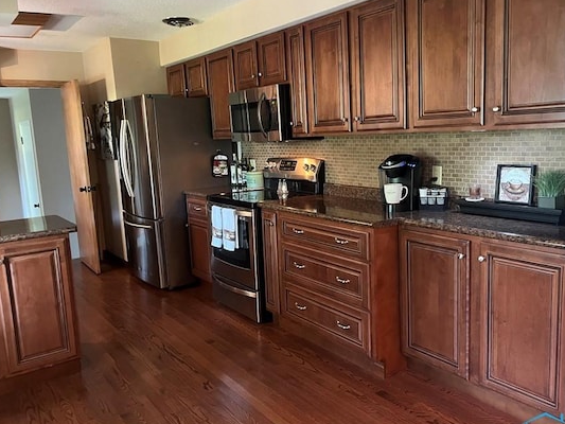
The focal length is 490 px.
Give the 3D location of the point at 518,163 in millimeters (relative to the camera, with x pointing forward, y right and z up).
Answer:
(2525, 1236, 252)

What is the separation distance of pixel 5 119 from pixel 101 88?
9.97ft

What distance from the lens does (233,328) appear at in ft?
11.7

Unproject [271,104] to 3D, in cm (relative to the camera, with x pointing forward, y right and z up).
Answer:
(359, -8, 79)

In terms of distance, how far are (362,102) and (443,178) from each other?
68 centimetres

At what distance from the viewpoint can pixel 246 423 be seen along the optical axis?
239 centimetres

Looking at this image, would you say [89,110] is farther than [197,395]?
Yes

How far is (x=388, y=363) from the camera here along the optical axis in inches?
107

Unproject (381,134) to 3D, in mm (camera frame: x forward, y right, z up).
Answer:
(3055, 619, 488)

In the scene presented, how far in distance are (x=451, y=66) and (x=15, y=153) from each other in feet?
22.2

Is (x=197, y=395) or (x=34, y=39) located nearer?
(x=197, y=395)

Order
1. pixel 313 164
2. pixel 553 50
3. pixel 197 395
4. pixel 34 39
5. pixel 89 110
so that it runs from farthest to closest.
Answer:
pixel 89 110, pixel 34 39, pixel 313 164, pixel 197 395, pixel 553 50

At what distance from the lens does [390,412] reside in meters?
2.41

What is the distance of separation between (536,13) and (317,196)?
1979 mm

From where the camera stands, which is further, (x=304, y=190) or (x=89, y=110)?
(x=89, y=110)

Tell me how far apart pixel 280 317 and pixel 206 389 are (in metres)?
0.89

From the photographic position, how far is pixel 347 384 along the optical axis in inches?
107

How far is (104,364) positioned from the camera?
312cm

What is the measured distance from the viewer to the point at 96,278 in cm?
507

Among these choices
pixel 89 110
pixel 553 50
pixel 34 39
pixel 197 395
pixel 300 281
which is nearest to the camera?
pixel 553 50

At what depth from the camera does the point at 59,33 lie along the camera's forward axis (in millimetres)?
4414

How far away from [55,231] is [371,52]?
2.06 m

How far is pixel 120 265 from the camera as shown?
217 inches
